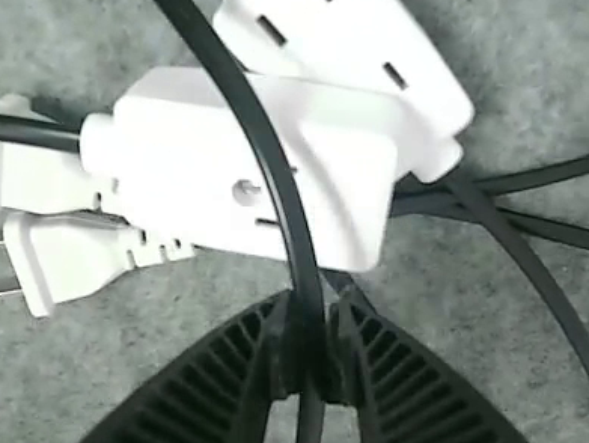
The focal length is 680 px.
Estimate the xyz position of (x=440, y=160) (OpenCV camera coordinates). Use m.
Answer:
(0.033, -0.014, 0.150)

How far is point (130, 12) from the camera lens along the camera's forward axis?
0.149 m

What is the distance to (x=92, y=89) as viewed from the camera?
15.5 cm

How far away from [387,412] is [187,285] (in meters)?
0.088

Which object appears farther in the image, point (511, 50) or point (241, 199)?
point (511, 50)

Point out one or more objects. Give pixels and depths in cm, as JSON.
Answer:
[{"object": "white outlet block", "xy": [344, 24], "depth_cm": 13.2}, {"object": "two-prong plug", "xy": [57, 258], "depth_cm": 15.9}, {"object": "black lead", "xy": [246, 131], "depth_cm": 11.7}]

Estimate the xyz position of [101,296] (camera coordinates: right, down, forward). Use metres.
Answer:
(-0.047, 0.018, 0.176)

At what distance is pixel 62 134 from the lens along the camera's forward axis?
136 mm

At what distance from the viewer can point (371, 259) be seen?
0.128 metres

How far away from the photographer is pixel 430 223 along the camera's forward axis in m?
0.172

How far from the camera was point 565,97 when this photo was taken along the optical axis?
161 millimetres

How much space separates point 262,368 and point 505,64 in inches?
3.70

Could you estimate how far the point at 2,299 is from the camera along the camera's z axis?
17.5 centimetres

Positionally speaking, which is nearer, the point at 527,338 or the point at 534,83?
the point at 534,83

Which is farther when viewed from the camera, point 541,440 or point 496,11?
point 541,440

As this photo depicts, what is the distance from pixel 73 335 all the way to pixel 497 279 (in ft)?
0.364

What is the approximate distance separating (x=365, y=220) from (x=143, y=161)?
0.138ft

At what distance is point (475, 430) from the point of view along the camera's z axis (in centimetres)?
9.3
